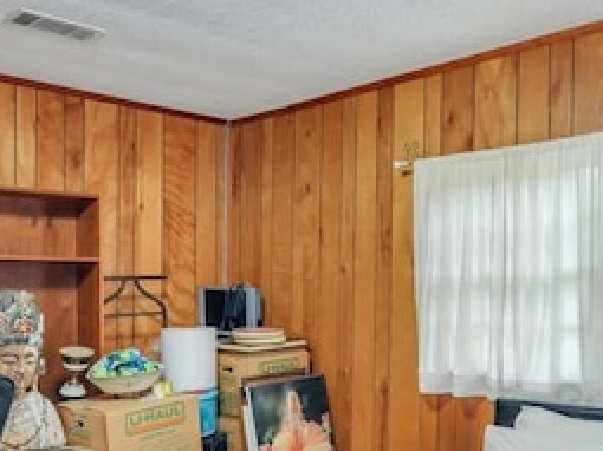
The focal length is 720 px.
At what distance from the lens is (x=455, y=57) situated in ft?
10.8

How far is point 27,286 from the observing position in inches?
146

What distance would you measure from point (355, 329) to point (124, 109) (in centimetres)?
174

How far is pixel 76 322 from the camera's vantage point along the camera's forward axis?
3.82 m

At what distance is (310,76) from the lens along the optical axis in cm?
360

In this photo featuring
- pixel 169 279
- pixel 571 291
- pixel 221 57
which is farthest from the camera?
pixel 169 279

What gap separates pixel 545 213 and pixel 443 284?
57cm

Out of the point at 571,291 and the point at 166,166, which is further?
the point at 166,166

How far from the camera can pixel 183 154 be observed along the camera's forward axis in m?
4.30

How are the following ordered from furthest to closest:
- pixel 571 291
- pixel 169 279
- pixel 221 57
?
1. pixel 169 279
2. pixel 221 57
3. pixel 571 291

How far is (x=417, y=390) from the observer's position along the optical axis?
332cm

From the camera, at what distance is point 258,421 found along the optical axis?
11.4 feet

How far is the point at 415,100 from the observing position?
11.5 ft

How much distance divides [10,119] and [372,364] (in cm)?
213

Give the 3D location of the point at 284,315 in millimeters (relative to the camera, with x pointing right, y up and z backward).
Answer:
(-87, -522, -4053)

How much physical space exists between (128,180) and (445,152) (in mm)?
1751

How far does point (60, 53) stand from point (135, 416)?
162 cm

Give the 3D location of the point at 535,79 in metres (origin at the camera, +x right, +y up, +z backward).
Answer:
(0.97, 0.59, -3.01)

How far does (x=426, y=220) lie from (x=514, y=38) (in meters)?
0.85

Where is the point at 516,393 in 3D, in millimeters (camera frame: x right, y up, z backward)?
(905, -708, -2905)

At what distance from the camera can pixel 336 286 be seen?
3.77 m

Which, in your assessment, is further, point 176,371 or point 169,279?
point 169,279
